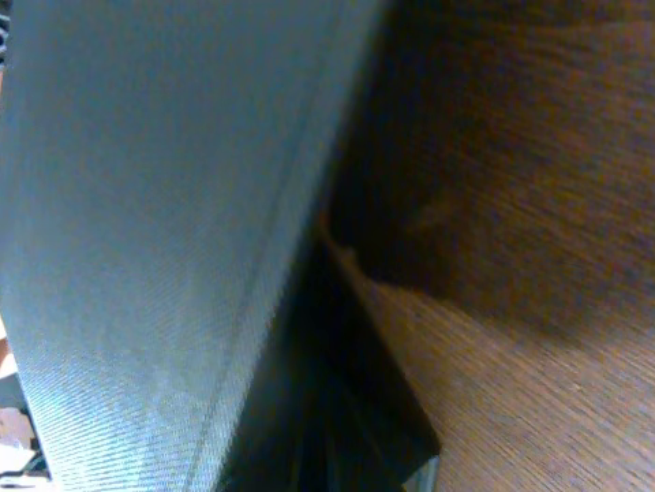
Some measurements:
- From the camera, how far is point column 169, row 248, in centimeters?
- It's 7.3 centimeters away.
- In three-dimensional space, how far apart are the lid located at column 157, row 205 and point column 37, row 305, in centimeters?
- 7.7 centimeters or so.
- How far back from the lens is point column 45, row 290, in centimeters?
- Close to 12.1 centimeters.
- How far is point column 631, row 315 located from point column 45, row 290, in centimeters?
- It's about 13.7 centimeters.
